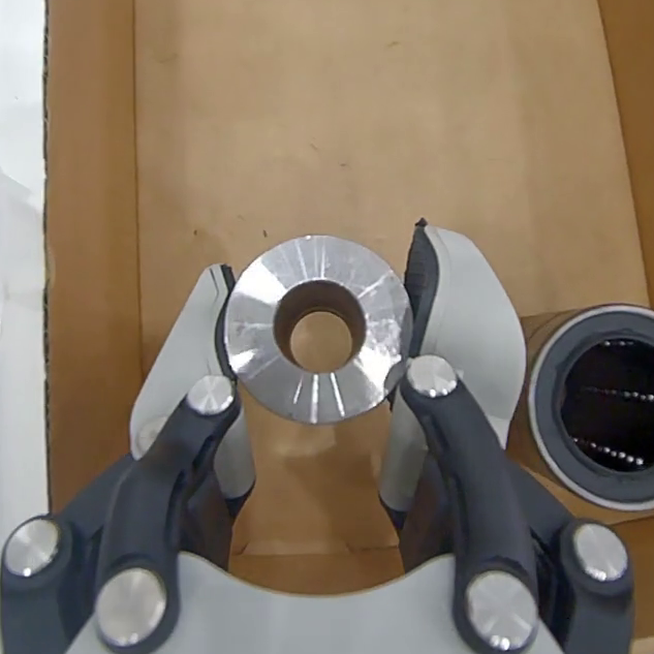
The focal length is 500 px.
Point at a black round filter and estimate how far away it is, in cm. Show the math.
Position in the image: (624, 388)
Edge pixels: (625, 305), (625, 508)
Span in pixels = 508 - 305 = 203 px
Actual span ≈ 5.0 cm
Depth = focal length × actual span / span in pixels = 500 × 5.0 / 203 = 12.3 cm
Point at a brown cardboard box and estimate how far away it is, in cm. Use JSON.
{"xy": [651, 21], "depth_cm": 18.0}
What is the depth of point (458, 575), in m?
0.061
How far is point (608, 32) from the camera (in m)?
0.204
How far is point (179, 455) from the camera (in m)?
0.079
